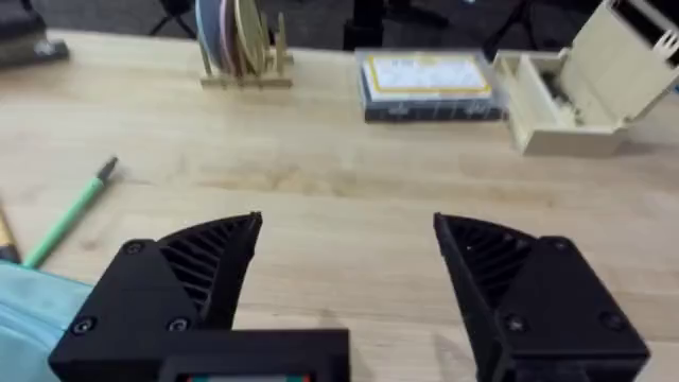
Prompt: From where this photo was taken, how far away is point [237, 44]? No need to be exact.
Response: 510 mm.

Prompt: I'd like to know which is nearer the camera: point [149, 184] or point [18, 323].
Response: Closer: point [18, 323]

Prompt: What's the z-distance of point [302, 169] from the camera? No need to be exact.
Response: Looks like 455 mm.

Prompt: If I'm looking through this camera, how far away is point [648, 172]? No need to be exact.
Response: About 481 mm.

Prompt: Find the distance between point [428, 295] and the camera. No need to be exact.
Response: I'd estimate 355 mm.

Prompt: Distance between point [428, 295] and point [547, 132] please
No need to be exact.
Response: Looks like 259 mm.

